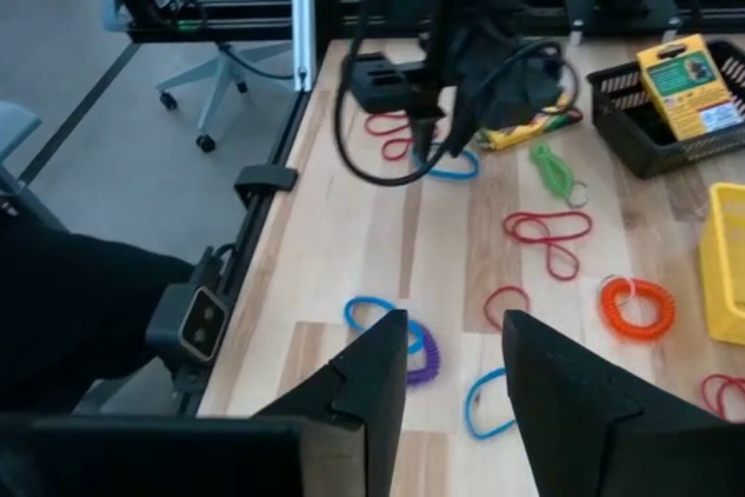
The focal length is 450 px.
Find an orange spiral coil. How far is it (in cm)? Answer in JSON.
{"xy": [643, 289], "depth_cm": 34.5}
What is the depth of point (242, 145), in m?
1.776
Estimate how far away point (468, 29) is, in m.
0.301
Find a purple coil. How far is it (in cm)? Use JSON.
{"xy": [420, 374], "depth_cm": 32.0}
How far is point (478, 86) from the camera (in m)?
0.310
